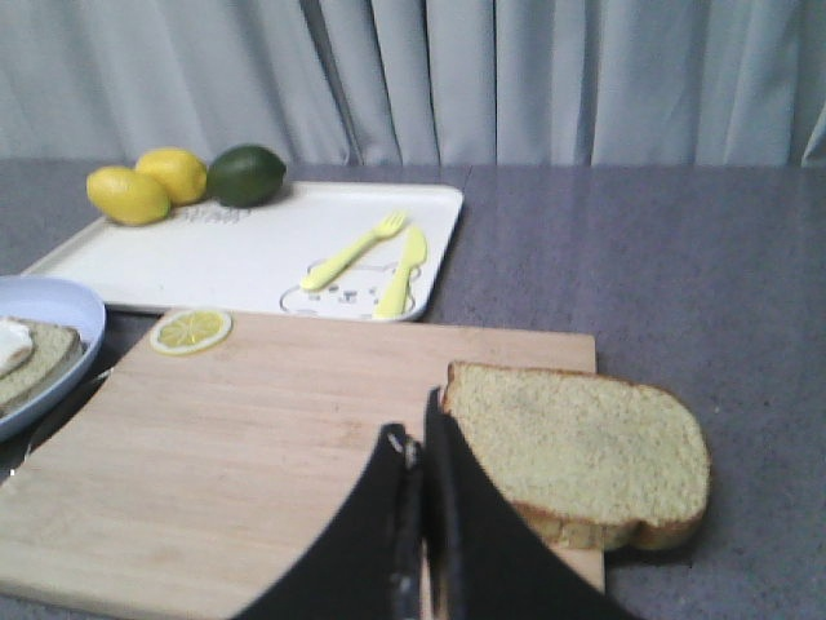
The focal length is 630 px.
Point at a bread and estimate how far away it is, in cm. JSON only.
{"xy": [598, 457], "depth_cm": 32.7}
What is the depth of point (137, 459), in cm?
37.5
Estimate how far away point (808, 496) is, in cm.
33.8
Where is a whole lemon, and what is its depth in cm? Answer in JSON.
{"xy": [130, 196], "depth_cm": 65.5}
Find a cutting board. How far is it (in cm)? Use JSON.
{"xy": [208, 464], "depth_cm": 36.8}
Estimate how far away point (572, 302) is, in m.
0.506
